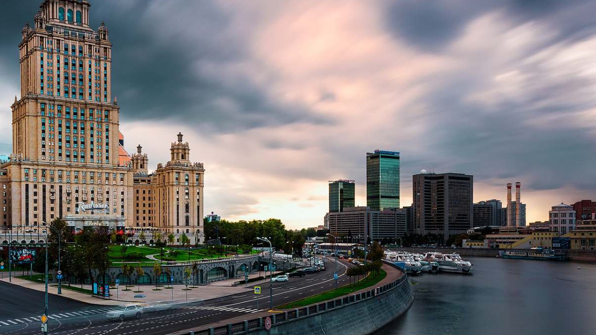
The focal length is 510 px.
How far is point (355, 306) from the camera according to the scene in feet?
191

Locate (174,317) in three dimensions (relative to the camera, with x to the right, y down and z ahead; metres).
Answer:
(-12.38, 15.07, 49.82)

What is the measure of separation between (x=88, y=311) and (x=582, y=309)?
71.2 meters

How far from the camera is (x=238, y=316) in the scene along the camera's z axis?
50410 millimetres

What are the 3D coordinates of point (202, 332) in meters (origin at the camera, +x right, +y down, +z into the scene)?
(-6.96, 12.12, 36.38)

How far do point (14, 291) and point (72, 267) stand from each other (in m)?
9.23

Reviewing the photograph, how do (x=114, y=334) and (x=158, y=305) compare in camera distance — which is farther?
(x=158, y=305)

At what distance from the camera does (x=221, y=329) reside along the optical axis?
39.3 m

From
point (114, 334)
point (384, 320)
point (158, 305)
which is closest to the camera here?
point (114, 334)

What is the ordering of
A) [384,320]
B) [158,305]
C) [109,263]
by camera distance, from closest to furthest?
1. [158,305]
2. [384,320]
3. [109,263]

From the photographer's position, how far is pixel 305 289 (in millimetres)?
76477

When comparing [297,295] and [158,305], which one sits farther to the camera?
[297,295]

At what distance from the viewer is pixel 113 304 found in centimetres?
5797

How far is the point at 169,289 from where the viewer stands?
75.1 meters

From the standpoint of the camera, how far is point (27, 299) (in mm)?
61133

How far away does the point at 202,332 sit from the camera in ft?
119

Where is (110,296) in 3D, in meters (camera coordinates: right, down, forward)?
(-24.65, 17.03, 65.10)

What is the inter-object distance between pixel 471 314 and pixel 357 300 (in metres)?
23.8

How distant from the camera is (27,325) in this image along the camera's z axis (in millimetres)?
44688

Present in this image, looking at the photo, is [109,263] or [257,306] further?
[109,263]

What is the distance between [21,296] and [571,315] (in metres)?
75.9

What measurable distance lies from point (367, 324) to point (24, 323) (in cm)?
3643

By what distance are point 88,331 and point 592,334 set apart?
5696 cm
